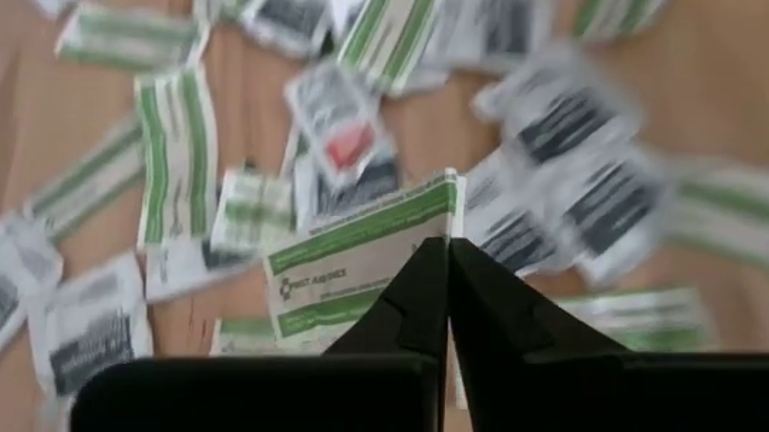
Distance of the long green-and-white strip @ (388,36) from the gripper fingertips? About 5.2 inches.
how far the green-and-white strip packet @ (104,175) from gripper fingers About 7.4 inches.
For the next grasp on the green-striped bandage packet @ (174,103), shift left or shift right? Left.
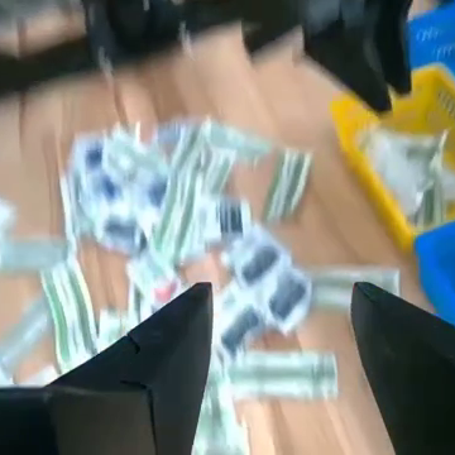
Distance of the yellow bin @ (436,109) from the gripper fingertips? About 13.6 inches.
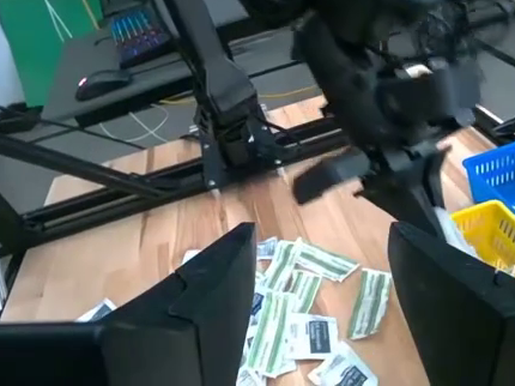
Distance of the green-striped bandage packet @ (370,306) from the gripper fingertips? About 13.0 inches.
